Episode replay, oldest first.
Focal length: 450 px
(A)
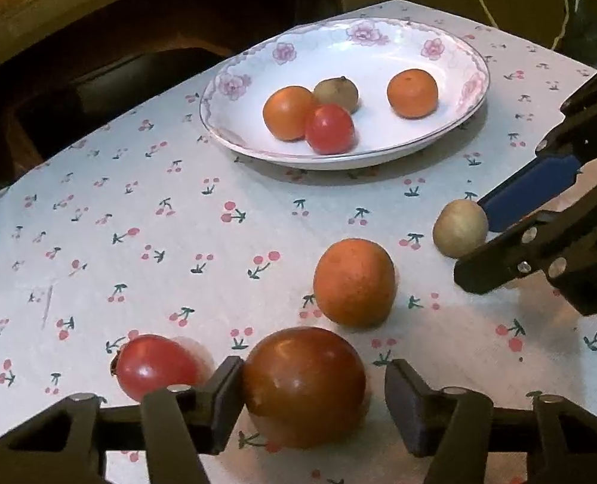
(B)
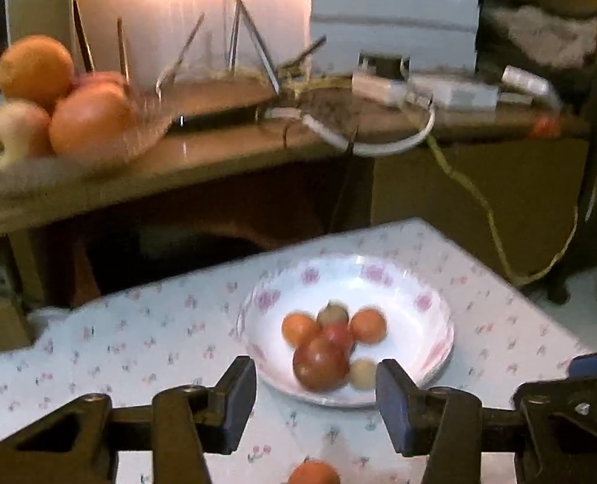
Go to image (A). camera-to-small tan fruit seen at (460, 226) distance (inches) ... 7.0
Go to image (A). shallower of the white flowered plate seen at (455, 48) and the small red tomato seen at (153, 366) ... small red tomato
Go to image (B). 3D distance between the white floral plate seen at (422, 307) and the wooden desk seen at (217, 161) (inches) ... 9.4
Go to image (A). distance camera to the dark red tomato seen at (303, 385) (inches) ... 4.9
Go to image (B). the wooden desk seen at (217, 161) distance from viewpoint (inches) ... 16.8
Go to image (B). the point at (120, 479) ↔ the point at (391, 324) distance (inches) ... 10.3
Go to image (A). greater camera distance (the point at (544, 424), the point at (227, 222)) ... point at (227, 222)
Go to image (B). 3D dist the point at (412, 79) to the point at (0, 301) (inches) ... 26.5
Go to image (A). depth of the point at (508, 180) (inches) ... 6.9
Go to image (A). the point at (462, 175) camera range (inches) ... 8.9
